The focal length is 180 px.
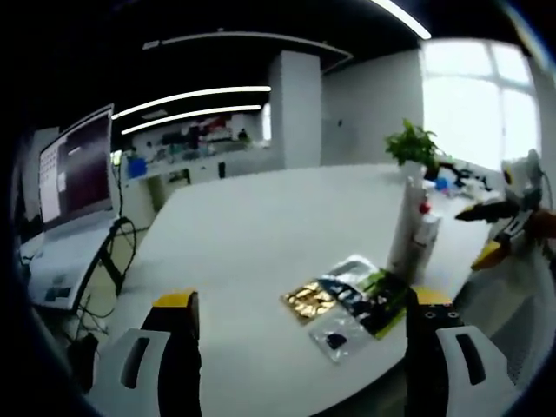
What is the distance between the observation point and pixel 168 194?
2.752 metres

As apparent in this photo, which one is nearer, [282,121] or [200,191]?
[200,191]

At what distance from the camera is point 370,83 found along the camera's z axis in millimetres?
2211

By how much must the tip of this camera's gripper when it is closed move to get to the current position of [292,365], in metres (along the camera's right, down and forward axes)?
(-0.002, 0.126, 0.039)

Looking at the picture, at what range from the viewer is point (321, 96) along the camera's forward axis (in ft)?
10.491

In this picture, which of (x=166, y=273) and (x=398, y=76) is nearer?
(x=166, y=273)

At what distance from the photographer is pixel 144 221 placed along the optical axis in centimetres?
192.6

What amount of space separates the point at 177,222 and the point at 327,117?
11.409 feet

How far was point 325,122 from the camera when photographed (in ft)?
10.979

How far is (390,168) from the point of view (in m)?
1.346

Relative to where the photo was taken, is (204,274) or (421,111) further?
(421,111)

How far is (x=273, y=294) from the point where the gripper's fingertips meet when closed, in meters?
0.171

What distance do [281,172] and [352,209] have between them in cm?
67.3

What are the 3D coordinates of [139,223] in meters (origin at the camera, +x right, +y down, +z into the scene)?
(-2.195, 0.130, 1.892)

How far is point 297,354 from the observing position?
17.9cm

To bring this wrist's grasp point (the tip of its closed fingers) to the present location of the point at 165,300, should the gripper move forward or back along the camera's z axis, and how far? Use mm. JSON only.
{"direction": "back", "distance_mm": 47}

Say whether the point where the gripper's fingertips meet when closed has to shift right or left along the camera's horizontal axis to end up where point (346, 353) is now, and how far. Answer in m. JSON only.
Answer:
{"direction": "right", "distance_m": 0.064}

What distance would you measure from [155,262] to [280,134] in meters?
2.724

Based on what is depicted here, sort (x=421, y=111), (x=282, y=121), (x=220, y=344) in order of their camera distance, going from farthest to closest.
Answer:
(x=282, y=121) > (x=421, y=111) > (x=220, y=344)

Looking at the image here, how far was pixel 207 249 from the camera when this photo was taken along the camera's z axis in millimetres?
387

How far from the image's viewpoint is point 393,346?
0.553ft

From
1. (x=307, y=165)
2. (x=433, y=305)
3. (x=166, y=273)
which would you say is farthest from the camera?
(x=307, y=165)

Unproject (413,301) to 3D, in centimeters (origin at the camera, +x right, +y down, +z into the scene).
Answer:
(6.8, 5.1, 8.4)

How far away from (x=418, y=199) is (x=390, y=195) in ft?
1.659

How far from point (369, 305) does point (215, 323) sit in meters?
0.230

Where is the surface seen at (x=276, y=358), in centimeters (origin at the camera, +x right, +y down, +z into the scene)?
(-2.4, 17.3, 17.2)

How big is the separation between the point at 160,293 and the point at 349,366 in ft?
1.079
